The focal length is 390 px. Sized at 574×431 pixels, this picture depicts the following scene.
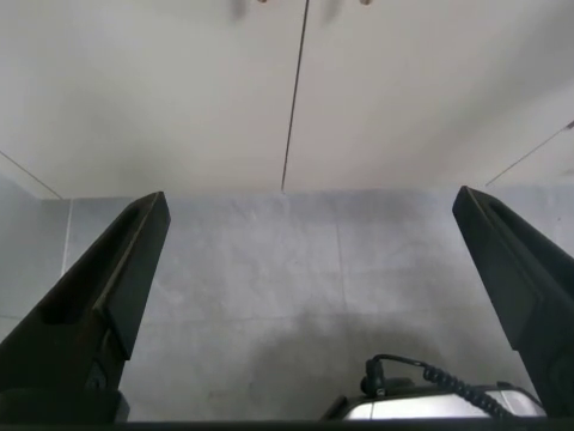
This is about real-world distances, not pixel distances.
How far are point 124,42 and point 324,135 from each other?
281 mm

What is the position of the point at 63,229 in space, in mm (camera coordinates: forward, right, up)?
(754, -435, -27)

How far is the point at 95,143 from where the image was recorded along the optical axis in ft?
1.689

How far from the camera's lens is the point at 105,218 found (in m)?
0.786

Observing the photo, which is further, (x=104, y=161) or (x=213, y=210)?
(x=213, y=210)

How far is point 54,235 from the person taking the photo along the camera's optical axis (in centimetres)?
72.0

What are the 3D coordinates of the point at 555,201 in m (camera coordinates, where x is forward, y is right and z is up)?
(0.883, 0.611, 0.031)

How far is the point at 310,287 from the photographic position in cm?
77.5

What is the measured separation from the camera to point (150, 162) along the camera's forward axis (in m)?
0.584

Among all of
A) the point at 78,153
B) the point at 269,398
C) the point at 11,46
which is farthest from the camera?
the point at 269,398

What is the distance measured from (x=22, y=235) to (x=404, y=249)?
0.702m

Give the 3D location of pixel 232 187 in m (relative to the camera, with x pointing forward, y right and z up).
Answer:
(0.698, -0.097, 0.050)

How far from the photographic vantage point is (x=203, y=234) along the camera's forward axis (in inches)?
31.17

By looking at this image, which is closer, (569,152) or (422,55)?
(422,55)

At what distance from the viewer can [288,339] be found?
0.740 metres

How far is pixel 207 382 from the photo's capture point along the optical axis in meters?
0.704

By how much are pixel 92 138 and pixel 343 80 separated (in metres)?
0.327

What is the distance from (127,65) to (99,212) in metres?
0.487

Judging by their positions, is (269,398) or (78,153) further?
(269,398)

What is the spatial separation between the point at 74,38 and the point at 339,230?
59.3cm

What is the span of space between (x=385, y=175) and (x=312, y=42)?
37.4 centimetres

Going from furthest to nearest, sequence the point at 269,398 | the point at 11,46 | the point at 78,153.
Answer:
the point at 269,398 → the point at 78,153 → the point at 11,46

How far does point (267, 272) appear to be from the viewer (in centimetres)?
77.9
